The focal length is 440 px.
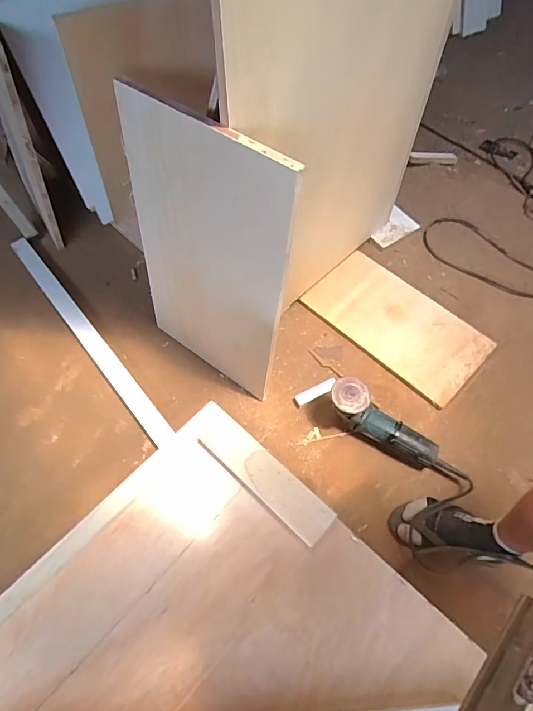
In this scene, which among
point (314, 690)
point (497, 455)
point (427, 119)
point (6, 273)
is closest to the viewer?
point (314, 690)

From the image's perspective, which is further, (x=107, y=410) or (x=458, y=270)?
(x=458, y=270)

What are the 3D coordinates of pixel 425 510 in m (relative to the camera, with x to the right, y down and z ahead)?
(0.323, 0.315, 0.904)

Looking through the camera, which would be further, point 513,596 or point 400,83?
point 400,83

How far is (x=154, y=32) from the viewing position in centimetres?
68.0

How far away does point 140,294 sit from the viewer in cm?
121.1

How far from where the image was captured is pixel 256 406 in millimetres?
1067

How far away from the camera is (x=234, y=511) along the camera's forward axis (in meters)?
0.58

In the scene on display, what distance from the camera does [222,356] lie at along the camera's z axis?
1.03m

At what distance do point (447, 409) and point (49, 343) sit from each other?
39.10 inches

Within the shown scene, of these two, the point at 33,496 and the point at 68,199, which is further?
the point at 68,199

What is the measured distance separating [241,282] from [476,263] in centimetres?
79.5

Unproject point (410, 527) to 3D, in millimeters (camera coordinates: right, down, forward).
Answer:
(292, 348, 898)

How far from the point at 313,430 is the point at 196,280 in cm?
43.0

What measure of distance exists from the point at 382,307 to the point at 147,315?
635 millimetres

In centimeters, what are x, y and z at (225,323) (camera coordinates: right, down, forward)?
(-8.8, -6.8, 95.6)

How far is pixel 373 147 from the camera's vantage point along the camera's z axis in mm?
1220

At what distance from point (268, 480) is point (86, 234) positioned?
1020mm

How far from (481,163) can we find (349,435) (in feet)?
3.82

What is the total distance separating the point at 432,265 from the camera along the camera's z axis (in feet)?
4.19

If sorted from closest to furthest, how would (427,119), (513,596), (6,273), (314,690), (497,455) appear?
1. (314,690)
2. (513,596)
3. (497,455)
4. (6,273)
5. (427,119)

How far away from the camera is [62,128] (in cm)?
109.1

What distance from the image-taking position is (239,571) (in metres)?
0.55
